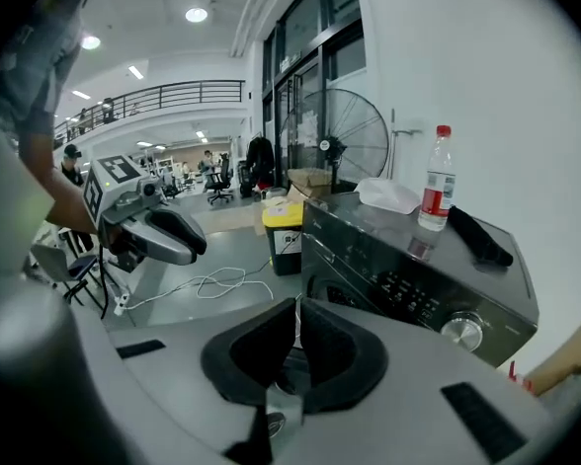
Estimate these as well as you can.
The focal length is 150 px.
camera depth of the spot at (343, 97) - 125 centimetres
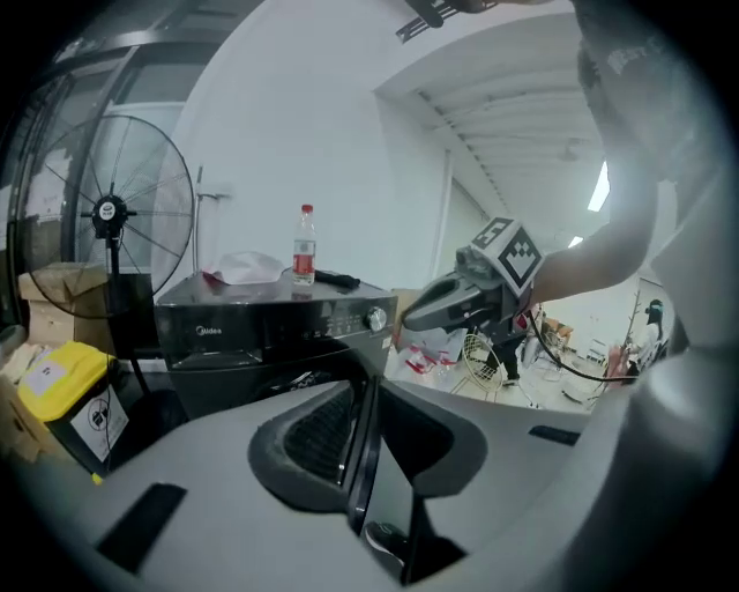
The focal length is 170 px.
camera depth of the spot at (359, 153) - 104 centimetres
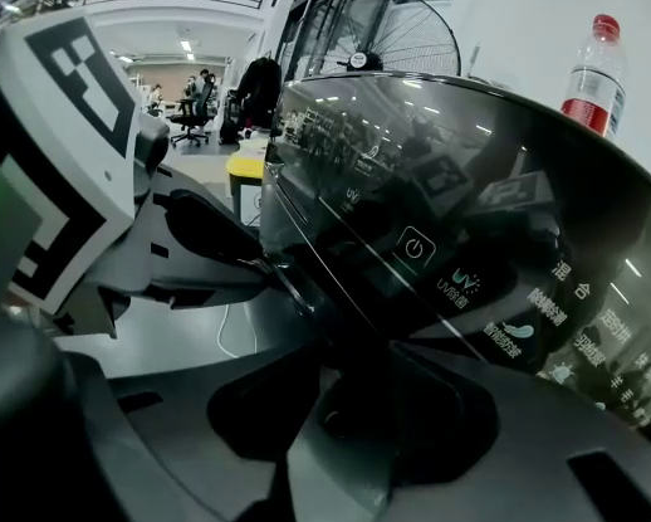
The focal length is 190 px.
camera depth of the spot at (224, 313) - 84 centimetres
